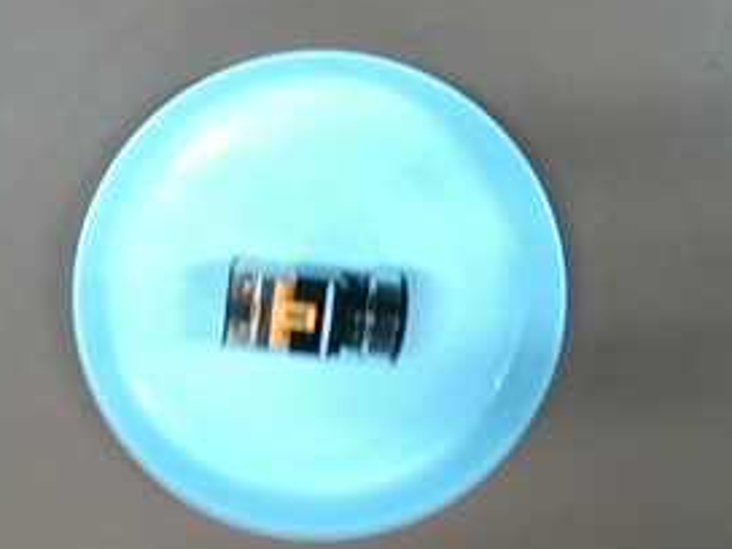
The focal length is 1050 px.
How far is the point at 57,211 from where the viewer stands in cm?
40.1

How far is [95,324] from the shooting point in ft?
1.296

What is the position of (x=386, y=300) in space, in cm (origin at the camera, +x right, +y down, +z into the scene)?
(0.7, 1.0, 38.5)

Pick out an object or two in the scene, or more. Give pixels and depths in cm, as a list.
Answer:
- blue plate (324,472): 41.5 cm
- orange switch (313,308): 37.5 cm

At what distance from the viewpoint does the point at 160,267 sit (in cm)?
39.8

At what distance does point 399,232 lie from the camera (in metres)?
0.402

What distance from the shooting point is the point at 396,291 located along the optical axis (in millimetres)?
388

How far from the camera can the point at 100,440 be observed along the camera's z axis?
0.415 metres

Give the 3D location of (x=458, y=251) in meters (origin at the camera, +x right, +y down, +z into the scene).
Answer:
(0.035, -0.008, 0.404)

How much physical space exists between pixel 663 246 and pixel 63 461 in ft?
0.834

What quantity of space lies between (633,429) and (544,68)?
14.7cm

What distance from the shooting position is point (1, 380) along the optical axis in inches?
16.10

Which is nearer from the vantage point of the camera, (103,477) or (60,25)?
(60,25)

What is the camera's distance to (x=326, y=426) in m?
0.413

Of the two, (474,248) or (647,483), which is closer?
(474,248)

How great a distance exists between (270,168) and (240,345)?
0.070 meters

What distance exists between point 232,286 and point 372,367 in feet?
0.225

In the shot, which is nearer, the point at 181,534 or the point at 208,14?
the point at 208,14
